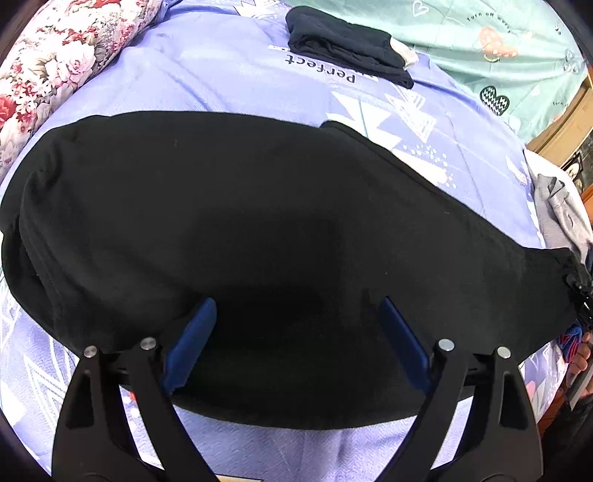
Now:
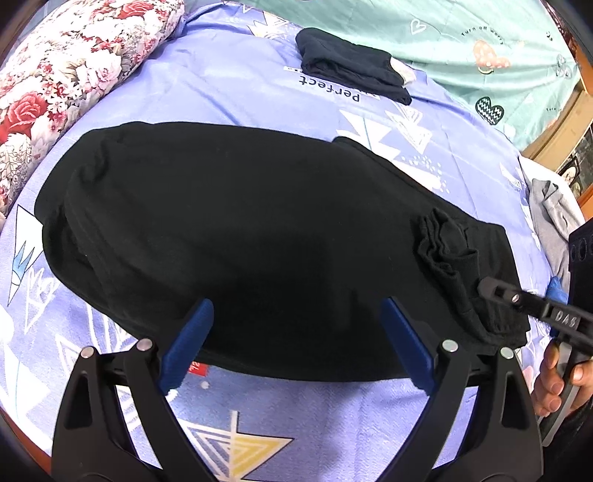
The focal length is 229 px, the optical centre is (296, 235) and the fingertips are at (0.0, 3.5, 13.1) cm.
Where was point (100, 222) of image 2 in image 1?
[49, 235]
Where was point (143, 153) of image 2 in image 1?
[95, 152]
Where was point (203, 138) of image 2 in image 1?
[169, 127]
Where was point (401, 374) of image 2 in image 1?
[393, 414]
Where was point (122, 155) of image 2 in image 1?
[73, 155]
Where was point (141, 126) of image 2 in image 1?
[97, 120]
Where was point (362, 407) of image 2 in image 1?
[343, 449]
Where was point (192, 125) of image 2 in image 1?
[155, 114]
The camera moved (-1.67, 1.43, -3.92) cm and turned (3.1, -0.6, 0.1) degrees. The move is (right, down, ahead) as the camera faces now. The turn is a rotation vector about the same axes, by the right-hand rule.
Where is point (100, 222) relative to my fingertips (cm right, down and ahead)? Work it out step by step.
In image 1: (49, 235)
Lens distortion: too large to triangulate
Depth by eye ≈ 12.0 cm
Right of the camera ≈ -14.2 cm
Down from the camera ≈ -1.0 cm
From the fingertips = (right, down, depth) − fingertips = (-14.2, -1.0, 12.0) − (0.0, 3.5, 13.1) = (-14.2, -4.5, -1.1) cm
Between the fingers? no
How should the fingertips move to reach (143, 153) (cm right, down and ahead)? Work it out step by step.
In image 1: (95, 152)
Lens distortion: too large to triangulate
Depth by eye ≈ 15.2 cm
Right of the camera ≈ -12.9 cm
Down from the camera ≈ -6.9 cm
From the fingertips = (right, down, depth) − fingertips = (-12.9, -6.9, 15.2) − (0.0, 3.5, 13.1) = (-12.9, -10.4, 2.1) cm
Between the fingers? no
